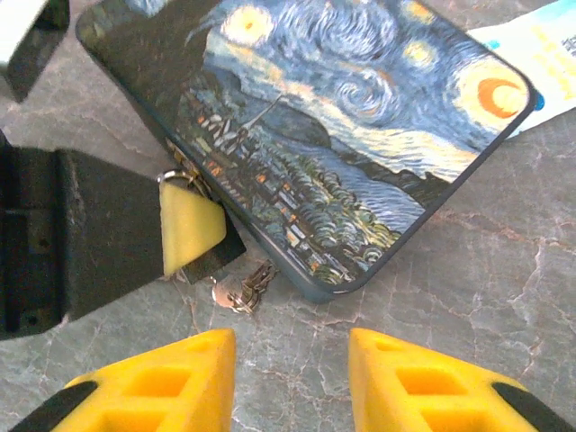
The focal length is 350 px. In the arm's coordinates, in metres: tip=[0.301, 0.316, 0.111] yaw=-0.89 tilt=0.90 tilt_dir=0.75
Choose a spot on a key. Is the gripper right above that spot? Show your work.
Key: at (236, 291)
Where the gripper would land: (308, 360)
Gap right in the image: about -0.039 m
Gap up in the image: about 0.037 m
Image right, in the arm's axes = (cos(yaw), sin(yaw)) = (cos(-0.89), sin(-0.89)) = (0.629, -0.777)
Image up, in the arm's axes = (-sin(yaw), cos(yaw)) = (0.777, 0.629)
Move = gap right * image right + gap up * image up = -0.039 * (0.629, -0.777) + 0.037 * (0.777, 0.629) = (0.004, 0.054) m
Goal = tip + move = (0.301, 0.316) + (0.004, 0.054) = (0.305, 0.370) m
Length of the move = sqrt(0.004^2 + 0.054^2) = 0.054 m
Lined up (within 0.02 m)? 0.054 >= 0.02, so no
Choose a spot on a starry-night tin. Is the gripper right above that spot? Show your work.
Starry-night tin: at (361, 135)
Where the gripper would land: (308, 360)
Gap right in the image: about 0.026 m
Gap up in the image: about 0.078 m
Image right, in the arm's axes = (cos(yaw), sin(yaw)) = (cos(-0.89), sin(-0.89)) = (0.629, -0.777)
Image up, in the arm's axes = (-sin(yaw), cos(yaw)) = (0.777, 0.629)
Move = gap right * image right + gap up * image up = 0.026 * (0.629, -0.777) + 0.078 * (0.777, 0.629) = (0.077, 0.029) m
Goal = tip + move = (0.301, 0.316) + (0.077, 0.029) = (0.378, 0.345) m
Length of the move = sqrt(0.077^2 + 0.029^2) = 0.082 m
Lined up (within 0.02 m)? 0.082 >= 0.02, so no
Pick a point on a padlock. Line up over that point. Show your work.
Padlock: at (220, 253)
Where the gripper would land: (308, 360)
Gap right in the image: about -0.039 m
Gap up in the image: about 0.046 m
Image right, in the arm's axes = (cos(yaw), sin(yaw)) = (cos(-0.89), sin(-0.89)) = (0.629, -0.777)
Image up, in the arm's axes = (-sin(yaw), cos(yaw)) = (0.777, 0.629)
Move = gap right * image right + gap up * image up = -0.039 * (0.629, -0.777) + 0.046 * (0.777, 0.629) = (0.011, 0.059) m
Goal = tip + move = (0.301, 0.316) + (0.011, 0.059) = (0.312, 0.375) m
Length of the move = sqrt(0.011^2 + 0.059^2) = 0.060 m
Lined up already (within 0.02 m)? 0.060 >= 0.02, so no
